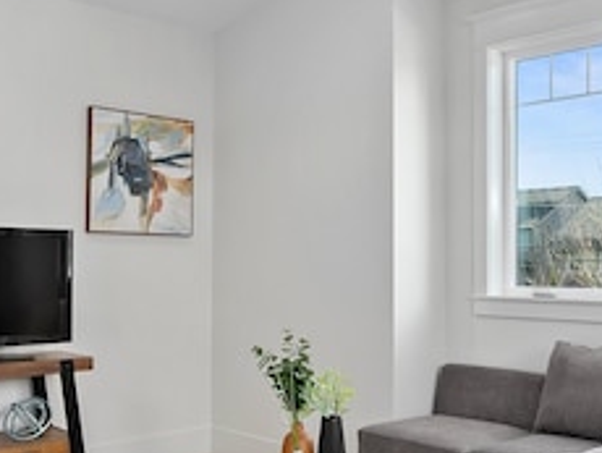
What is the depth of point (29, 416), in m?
4.340
